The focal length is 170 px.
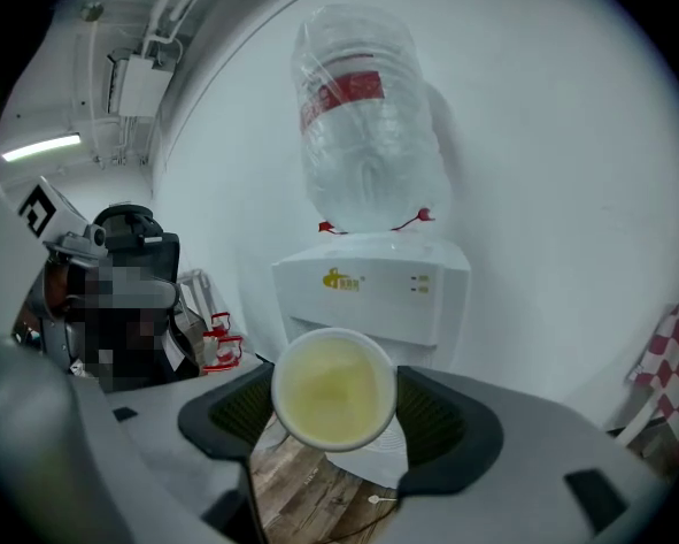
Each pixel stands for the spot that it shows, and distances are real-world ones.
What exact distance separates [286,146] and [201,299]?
4.285 feet

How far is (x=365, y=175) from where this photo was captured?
0.730 feet

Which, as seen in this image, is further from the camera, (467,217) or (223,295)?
(223,295)

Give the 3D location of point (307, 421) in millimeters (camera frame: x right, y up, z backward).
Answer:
(-16, -74, -69)

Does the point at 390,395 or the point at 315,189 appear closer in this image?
the point at 390,395

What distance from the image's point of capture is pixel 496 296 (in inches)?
12.58

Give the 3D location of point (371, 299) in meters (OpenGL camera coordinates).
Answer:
(0.037, -0.032, -0.197)

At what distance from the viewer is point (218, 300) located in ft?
3.861

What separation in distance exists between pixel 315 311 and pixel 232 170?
0.847 meters

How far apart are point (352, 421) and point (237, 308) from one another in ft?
3.878

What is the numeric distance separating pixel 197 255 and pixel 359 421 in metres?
1.677

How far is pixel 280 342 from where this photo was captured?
0.851m

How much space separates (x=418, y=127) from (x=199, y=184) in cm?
133.2

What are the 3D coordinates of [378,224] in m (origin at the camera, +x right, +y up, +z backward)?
(0.061, 0.074, -0.263)

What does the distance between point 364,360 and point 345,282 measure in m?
0.132

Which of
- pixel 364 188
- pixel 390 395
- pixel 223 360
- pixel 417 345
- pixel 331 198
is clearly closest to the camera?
pixel 390 395

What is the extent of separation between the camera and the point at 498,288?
315 mm

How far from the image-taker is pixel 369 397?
0.076m

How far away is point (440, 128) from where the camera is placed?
11.33 inches

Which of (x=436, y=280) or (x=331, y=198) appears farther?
(x=331, y=198)

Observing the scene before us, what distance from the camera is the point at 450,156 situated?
299 millimetres

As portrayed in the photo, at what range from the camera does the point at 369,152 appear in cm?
20.0

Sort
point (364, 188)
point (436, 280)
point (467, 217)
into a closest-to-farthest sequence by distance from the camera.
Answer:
point (436, 280), point (364, 188), point (467, 217)
